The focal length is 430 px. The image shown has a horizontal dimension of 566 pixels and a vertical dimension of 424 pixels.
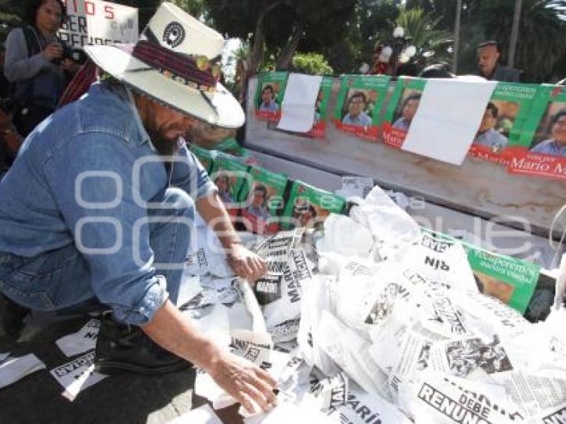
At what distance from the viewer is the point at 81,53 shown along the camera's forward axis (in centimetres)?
297

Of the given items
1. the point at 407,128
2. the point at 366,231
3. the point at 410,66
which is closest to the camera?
the point at 366,231

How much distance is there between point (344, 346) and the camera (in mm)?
1444

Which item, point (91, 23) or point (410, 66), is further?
point (410, 66)

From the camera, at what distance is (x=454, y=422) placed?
1.18 metres

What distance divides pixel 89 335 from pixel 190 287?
452mm

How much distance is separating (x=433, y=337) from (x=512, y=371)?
0.79ft

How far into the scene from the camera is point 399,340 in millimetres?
1397

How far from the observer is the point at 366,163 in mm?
2688

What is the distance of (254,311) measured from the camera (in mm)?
1649

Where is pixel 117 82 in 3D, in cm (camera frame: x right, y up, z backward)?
(-46, 36, -119)

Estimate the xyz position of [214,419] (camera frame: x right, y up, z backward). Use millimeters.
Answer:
(-202, -612, -1269)

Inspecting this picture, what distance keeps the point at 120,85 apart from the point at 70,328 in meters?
1.08

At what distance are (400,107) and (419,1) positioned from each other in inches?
1340

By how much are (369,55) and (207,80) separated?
71.8 ft

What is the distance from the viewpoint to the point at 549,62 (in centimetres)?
2266

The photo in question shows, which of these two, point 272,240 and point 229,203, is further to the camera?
point 229,203

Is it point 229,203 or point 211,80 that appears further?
point 229,203

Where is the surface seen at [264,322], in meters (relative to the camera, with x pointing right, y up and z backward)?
(-0.07, -0.43, -1.68)

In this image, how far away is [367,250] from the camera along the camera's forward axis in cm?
191

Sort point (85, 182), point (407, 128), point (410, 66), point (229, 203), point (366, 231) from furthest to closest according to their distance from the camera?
1. point (410, 66)
2. point (229, 203)
3. point (407, 128)
4. point (366, 231)
5. point (85, 182)

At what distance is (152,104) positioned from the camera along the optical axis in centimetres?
119

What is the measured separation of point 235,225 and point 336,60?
20380 millimetres
